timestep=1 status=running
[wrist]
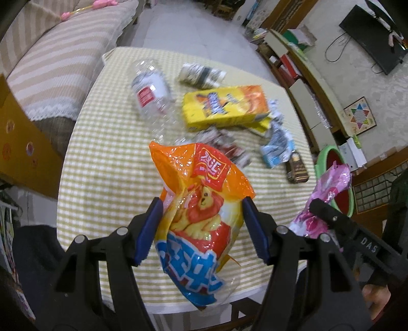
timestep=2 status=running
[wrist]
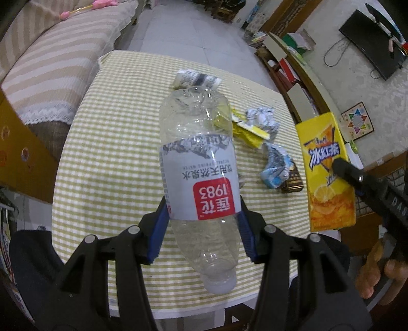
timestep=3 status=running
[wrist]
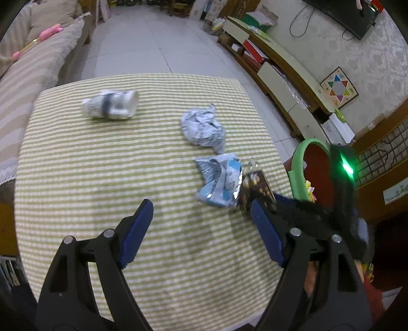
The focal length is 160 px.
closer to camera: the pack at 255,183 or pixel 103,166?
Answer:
pixel 103,166
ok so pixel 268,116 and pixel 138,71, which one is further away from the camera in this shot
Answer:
pixel 268,116
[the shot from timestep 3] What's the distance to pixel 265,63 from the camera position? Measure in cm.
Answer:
110.5 centimeters
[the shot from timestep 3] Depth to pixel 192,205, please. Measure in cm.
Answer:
21.4 centimeters
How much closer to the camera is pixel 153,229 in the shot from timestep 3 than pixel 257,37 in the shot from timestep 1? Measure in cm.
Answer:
144.2 centimeters
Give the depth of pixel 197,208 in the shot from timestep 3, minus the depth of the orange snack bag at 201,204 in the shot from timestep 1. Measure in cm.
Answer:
11.3 centimeters
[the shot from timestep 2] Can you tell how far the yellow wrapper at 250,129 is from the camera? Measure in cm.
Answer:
25.9 centimeters
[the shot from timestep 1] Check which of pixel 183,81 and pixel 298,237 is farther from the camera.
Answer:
pixel 183,81
